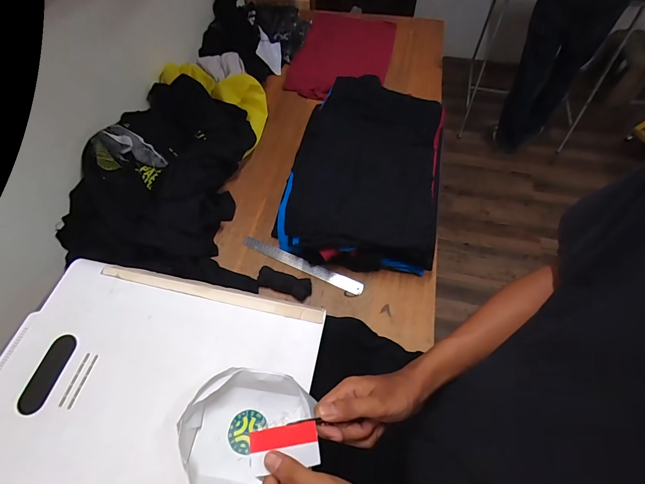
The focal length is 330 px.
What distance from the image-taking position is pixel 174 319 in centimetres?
58.1

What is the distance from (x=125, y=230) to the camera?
2.502 feet

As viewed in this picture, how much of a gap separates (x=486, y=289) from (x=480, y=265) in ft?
0.447

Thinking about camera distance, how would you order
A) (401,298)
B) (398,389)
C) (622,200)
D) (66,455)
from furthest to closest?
(401,298), (66,455), (398,389), (622,200)

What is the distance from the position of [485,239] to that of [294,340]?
59.33 inches

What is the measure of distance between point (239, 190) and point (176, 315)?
1.481 ft

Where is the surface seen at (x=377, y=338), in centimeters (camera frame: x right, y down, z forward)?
(12.0, 20.7, 71.5)

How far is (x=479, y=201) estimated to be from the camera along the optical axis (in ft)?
6.211

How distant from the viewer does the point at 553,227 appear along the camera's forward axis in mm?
1797

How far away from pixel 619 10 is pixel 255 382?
2.345m

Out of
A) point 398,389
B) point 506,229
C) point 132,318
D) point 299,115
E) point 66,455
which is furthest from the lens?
point 506,229

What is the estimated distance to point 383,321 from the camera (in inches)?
29.43

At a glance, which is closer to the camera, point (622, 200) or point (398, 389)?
point (622, 200)

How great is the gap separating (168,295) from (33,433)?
265 mm

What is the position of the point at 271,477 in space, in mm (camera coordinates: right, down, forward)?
(-50, 231, 326)

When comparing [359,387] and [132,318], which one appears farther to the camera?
[132,318]

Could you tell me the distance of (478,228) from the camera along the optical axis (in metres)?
1.793

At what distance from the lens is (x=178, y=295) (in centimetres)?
60.3

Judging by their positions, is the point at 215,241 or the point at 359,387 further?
the point at 215,241

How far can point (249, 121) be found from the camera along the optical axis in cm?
101.2

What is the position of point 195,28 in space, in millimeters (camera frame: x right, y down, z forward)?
(-482, -811, 1260)

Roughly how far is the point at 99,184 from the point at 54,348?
400 mm

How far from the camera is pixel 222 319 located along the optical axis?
58.1 centimetres
